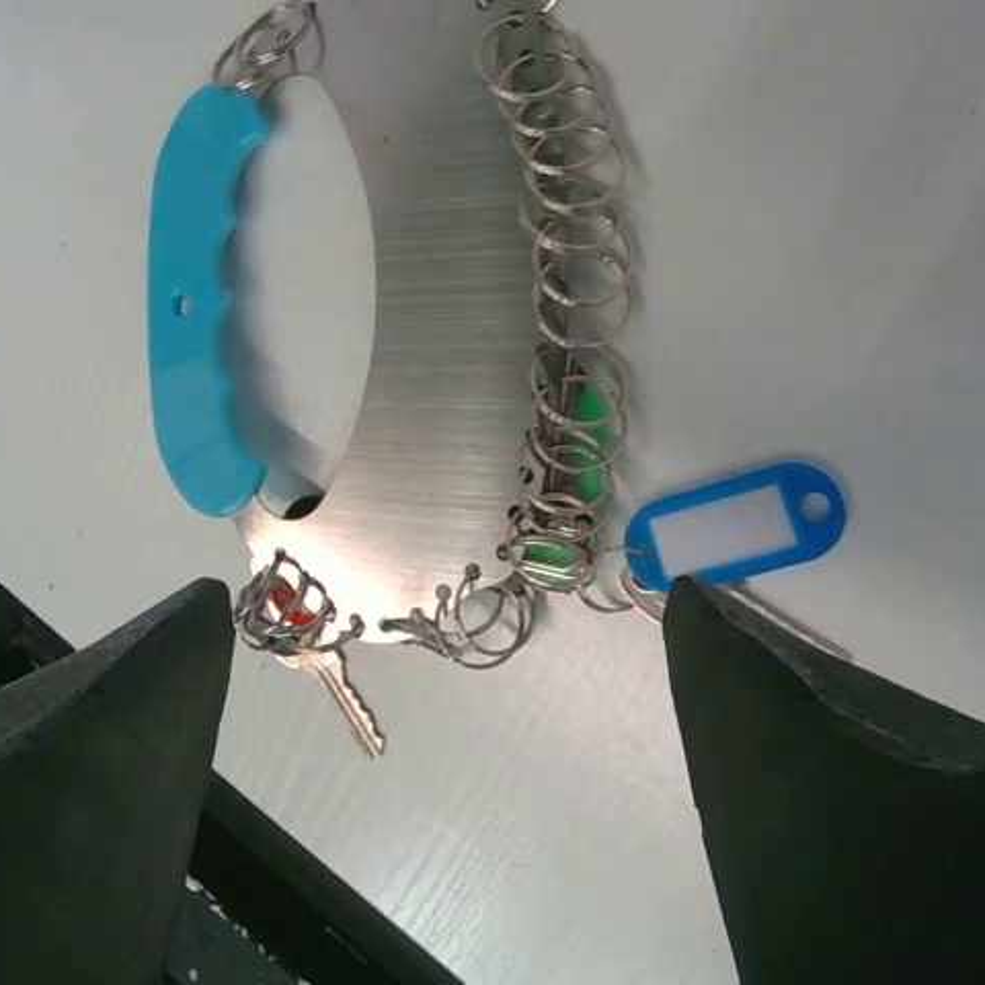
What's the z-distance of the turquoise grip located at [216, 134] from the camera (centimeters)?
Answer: About 23.4 cm.
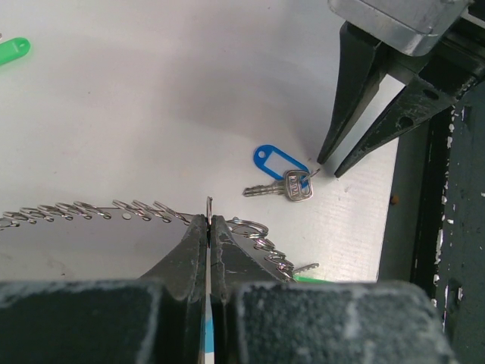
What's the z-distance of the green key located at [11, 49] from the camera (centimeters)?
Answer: About 27.8 cm.
